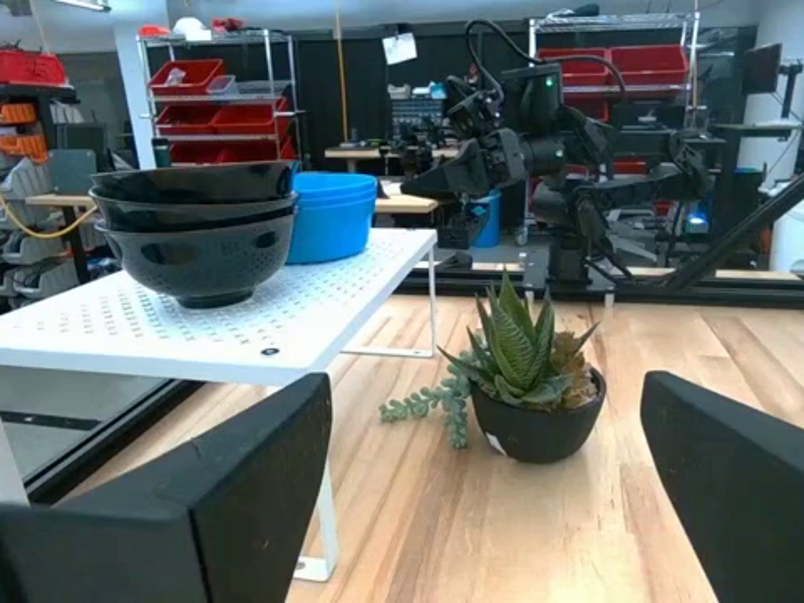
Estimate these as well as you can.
Operator: Tell me whether the small potted green plant @ 533,386 sits left of the fingers. True or false?
Robot: False
Operator: left or right of the gripper, the bowl @ 201,267?
Robot: left
Operator: Would the gripper still be short of the small potted green plant @ 533,386 after advancing 10 centimeters in the direction it points? True or false?
Robot: True
Operator: fingertips to the bowl @ 201,267, forward component along the tool axis only? Give it in cm. Just the number.
Robot: 19.7
